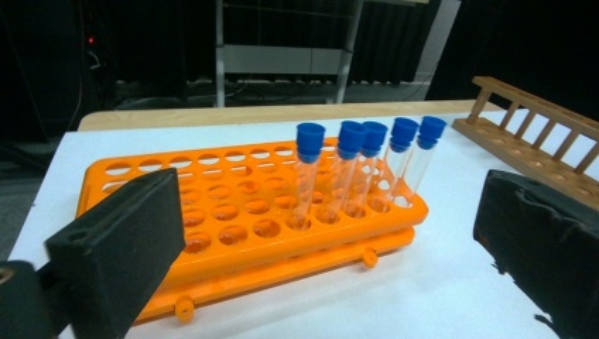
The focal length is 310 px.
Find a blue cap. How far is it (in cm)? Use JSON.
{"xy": [311, 130], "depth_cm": 17.6}
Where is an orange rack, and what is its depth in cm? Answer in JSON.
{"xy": [246, 253], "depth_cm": 18.6}
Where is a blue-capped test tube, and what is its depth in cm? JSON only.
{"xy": [352, 133], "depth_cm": 17.3}
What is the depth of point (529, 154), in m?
0.424
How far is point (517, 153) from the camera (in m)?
0.426
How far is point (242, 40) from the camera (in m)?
1.847
